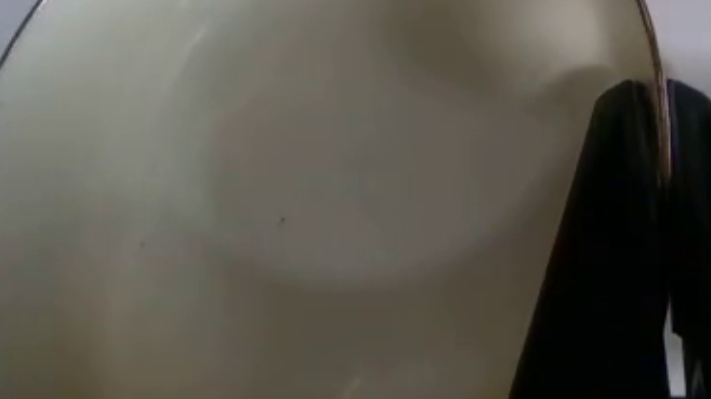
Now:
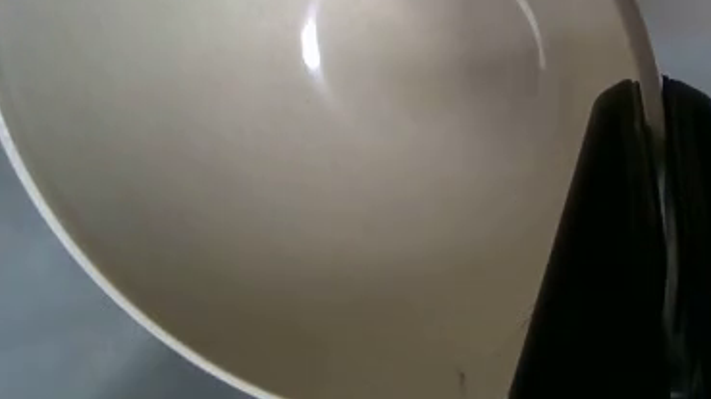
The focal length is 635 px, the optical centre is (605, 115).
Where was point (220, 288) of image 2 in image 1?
out of view
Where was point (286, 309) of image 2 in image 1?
out of view
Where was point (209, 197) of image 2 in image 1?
out of view
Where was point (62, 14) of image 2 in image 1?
out of view
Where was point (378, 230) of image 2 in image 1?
out of view
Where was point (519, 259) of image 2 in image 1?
out of view
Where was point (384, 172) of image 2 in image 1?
out of view
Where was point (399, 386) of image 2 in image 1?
out of view
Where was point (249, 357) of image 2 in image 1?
out of view
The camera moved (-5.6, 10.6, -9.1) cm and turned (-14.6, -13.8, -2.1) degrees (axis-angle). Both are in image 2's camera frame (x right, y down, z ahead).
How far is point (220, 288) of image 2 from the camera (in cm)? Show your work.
In image 1: out of view, so can't triangulate
Depth ≈ 16.7 cm
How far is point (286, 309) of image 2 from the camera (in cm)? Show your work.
In image 1: out of view, so can't triangulate
Depth ≈ 16.9 cm
